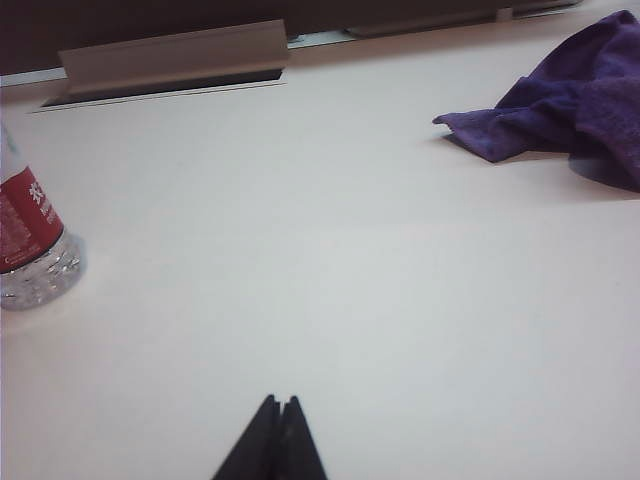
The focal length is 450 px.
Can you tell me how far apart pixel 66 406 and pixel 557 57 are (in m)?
0.50

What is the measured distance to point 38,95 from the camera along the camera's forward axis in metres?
0.74

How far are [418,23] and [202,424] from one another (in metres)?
0.65

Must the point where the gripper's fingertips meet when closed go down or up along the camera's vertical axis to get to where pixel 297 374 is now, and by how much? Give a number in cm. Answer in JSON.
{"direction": "down", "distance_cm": 3.5}

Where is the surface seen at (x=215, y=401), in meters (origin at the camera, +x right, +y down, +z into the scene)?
(-0.057, 0.085, 0.237)

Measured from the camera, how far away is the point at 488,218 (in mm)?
321

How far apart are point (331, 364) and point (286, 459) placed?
170mm

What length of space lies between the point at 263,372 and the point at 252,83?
0.48 meters

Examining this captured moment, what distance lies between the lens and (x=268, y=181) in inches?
16.07

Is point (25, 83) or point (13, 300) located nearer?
point (13, 300)

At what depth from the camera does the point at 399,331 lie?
0.26 metres

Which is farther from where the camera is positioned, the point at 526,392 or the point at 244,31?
the point at 244,31

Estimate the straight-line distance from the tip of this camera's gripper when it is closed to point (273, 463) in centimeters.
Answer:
0.9

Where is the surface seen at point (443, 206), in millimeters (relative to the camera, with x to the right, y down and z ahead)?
(88, -24, 339)

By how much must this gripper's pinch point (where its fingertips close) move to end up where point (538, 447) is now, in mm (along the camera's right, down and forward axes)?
(100, 52, 100)

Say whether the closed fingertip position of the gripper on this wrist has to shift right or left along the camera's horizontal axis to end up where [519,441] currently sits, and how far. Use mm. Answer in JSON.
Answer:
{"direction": "right", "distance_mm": 93}

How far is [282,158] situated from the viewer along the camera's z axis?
0.44m

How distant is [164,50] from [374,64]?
32.3 cm

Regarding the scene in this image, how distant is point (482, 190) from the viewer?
0.35 metres

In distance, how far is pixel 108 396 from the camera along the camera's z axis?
0.25 metres

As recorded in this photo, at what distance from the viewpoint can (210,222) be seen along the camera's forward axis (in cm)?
36.9

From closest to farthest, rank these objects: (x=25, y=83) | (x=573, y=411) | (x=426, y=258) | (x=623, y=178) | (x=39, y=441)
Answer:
(x=573, y=411), (x=39, y=441), (x=426, y=258), (x=623, y=178), (x=25, y=83)

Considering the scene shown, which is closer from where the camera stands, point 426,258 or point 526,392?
point 526,392

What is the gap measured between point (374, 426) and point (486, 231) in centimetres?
16.0

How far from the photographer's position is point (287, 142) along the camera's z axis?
0.47 metres

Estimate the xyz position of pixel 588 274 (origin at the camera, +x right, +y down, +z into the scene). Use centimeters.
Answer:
(15.4, 2.1, 26.7)

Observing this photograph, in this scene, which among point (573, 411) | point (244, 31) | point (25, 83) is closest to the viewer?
point (573, 411)
